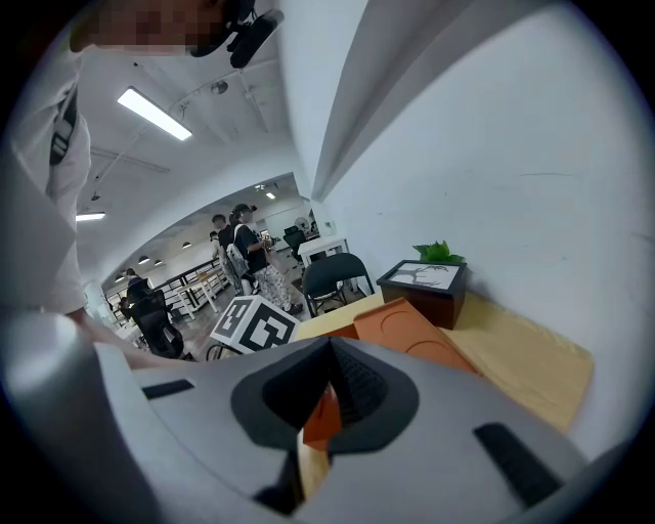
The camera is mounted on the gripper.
depth of the spot at (390, 345) (cm): 25.6
the spot at (358, 119) camera range (cm): 61.3
distance from the spot at (326, 189) to the container at (403, 328) (cm): 208.1
the container at (403, 328) observed depth (cm): 28.1
